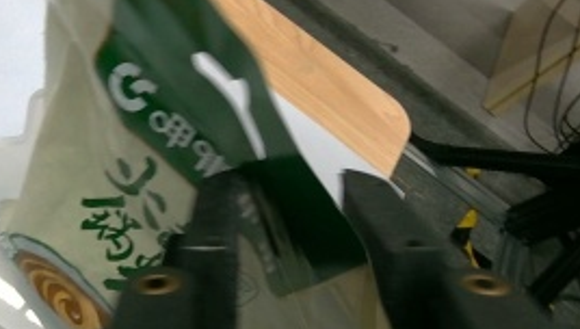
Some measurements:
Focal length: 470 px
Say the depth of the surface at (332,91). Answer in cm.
36.0

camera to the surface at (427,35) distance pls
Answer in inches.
59.5

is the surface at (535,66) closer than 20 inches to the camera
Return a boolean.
false

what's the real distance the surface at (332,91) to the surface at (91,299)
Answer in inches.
9.8

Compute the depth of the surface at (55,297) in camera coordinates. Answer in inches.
6.5

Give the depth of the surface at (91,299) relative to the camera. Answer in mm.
155

